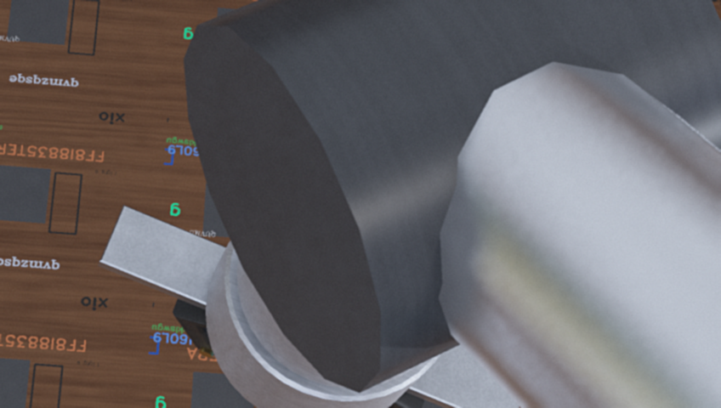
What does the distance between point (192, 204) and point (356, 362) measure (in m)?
1.742

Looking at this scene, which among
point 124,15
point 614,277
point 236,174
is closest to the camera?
point 614,277

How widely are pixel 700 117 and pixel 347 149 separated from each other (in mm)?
84

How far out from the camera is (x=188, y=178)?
2261 millimetres

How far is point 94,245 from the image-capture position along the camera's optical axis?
221.1 cm

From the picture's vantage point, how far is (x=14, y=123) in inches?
89.43

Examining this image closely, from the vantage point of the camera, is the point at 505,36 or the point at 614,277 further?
the point at 505,36

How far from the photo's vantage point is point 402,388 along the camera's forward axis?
657 mm

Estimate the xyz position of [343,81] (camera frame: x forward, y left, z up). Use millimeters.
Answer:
(485, 4, 26)

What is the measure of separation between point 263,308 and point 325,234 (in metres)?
0.133

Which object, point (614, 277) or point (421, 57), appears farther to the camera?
point (421, 57)

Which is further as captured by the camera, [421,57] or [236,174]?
[236,174]

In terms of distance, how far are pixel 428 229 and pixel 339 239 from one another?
0.064 ft

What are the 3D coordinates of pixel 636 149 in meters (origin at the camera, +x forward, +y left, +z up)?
(0.472, -0.056, 0.011)

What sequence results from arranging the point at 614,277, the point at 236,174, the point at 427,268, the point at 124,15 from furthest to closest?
the point at 124,15 > the point at 236,174 > the point at 427,268 > the point at 614,277

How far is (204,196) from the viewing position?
225.2 cm

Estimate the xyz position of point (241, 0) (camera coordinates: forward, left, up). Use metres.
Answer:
(2.378, 0.123, 0.209)

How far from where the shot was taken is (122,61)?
7.621 ft

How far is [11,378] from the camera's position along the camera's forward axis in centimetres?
213.0

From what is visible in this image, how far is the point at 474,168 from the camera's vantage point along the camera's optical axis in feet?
1.583

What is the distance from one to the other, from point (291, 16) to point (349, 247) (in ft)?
0.173

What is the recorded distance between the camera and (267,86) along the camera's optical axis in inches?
19.38

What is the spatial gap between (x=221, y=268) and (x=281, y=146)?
169mm
